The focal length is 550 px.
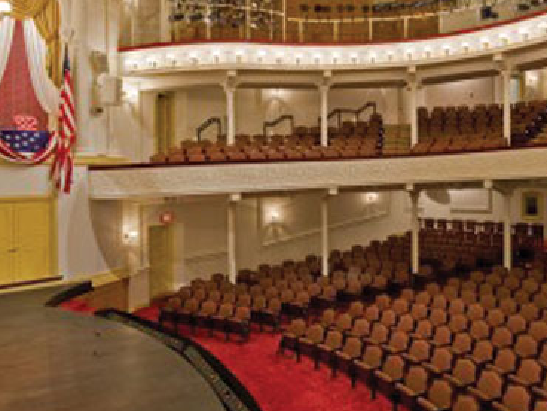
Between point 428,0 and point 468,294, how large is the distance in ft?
37.8

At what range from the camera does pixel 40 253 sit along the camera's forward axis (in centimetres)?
1347

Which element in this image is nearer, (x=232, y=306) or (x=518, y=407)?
(x=518, y=407)

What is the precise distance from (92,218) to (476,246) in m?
11.2

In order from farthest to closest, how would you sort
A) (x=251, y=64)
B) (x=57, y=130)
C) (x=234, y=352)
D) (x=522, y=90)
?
(x=522, y=90)
(x=251, y=64)
(x=57, y=130)
(x=234, y=352)

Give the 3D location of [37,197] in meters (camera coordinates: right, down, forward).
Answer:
(-5.39, -0.18, 13.44)

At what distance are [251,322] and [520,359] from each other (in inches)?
273

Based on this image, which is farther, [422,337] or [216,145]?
[216,145]

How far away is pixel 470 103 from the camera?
22205 mm

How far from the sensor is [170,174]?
14.3m

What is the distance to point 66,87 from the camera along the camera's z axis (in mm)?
13799

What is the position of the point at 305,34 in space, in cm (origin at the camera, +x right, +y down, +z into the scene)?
(120, -604, 1964)

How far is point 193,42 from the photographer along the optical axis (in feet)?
53.1

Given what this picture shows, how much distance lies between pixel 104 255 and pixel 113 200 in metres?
1.45

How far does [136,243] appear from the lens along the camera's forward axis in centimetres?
1598

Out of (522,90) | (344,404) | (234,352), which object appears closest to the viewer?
(344,404)

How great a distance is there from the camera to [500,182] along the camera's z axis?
46.8 feet

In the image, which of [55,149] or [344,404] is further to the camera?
[55,149]

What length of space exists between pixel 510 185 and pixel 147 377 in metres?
11.0

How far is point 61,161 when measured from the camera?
542 inches

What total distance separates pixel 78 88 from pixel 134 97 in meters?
2.40

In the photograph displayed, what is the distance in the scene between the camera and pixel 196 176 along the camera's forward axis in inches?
566

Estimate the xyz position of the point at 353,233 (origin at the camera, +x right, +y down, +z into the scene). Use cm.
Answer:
(320, 109, 2151)
